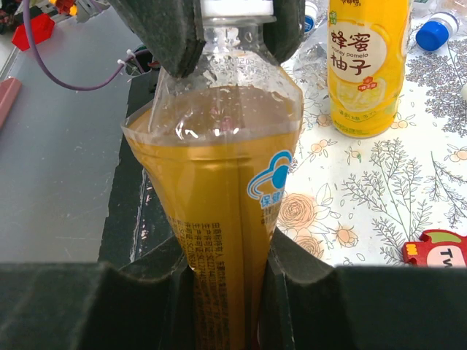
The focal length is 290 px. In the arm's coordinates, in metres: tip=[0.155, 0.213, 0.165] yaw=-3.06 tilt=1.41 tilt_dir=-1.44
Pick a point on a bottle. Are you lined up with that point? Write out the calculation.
Bottle: at (367, 38)
Where the gripper would land if lowered vertically: (231, 215)
Offset right in the image ≈ 0.097 m
Offset up in the image ≈ 0.134 m
Image right, in the arm's axes = (cos(yaw), sin(yaw)) = (cos(-3.06), sin(-3.06)) = (-0.997, -0.082)
Image up, in the arm's axes = (-sin(yaw), cos(yaw)) = (0.082, -0.997)
Move = offset right × image right + offset up × image up = 0.097 × (-0.997, -0.082) + 0.134 × (0.082, -0.997) = (-0.086, -0.142) m
New position = tip + move = (0.155, 0.213) + (-0.086, -0.142) = (0.069, 0.071) m
Length of the move = √((-0.086)² + (-0.142)²) = 0.166 m
Lined up (within 0.02 m)? 0.166 ≥ 0.02, so no
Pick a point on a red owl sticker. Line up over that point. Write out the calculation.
Red owl sticker: at (441, 248)
Where the gripper would land if lowered vertically: (231, 215)
Offset right in the image ≈ 0.130 m
Offset up in the image ≈ 0.005 m (measured parallel to the ground, though from here the point appears below the landing spot)
Image right, in the arm's axes = (cos(yaw), sin(yaw)) = (cos(-3.06), sin(-3.06)) = (-0.997, -0.082)
Image up, in the arm's axes = (-sin(yaw), cos(yaw)) = (0.082, -0.997)
Move = offset right × image right + offset up × image up = 0.130 × (-0.997, -0.082) + 0.005 × (0.082, -0.997) = (-0.129, -0.016) m
New position = tip + move = (0.155, 0.213) + (-0.129, -0.016) = (0.026, 0.197) m
Length of the move = √((-0.129)² + (-0.016)²) = 0.130 m
Lined up before moving (within 0.02 m)? 0.130 ≥ 0.02, so no
